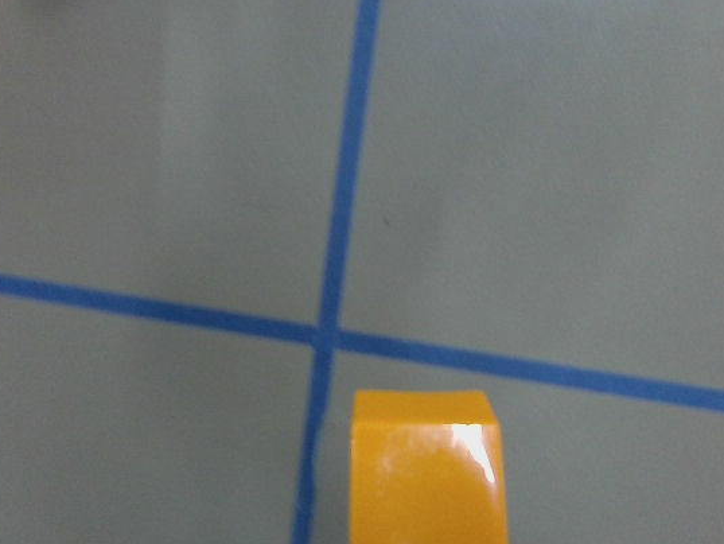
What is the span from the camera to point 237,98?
289mm

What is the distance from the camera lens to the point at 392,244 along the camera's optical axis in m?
0.288

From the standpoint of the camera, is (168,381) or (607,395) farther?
(168,381)

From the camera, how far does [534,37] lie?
10.73 inches

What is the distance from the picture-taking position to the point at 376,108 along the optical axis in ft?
0.928

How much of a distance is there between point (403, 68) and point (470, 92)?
0.032m

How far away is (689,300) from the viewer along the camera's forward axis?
0.915ft

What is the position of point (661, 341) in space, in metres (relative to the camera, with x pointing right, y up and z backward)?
(0.136, -0.031, -0.282)

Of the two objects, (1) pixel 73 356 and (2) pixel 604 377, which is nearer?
(2) pixel 604 377

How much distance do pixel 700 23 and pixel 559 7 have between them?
6.1cm

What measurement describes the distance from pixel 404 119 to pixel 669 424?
0.185 m

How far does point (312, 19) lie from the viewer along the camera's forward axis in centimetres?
28.1

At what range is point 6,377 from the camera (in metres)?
0.318

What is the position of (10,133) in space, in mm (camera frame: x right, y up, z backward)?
(-169, 66, -298)

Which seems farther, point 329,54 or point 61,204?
point 61,204

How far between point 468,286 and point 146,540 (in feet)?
0.677

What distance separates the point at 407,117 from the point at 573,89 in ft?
0.246

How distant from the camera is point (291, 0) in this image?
281mm

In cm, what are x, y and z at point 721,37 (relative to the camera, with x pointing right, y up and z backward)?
(15.7, 10.2, -26.6)

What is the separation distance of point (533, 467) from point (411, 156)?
15.5cm

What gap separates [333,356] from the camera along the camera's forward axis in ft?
0.974
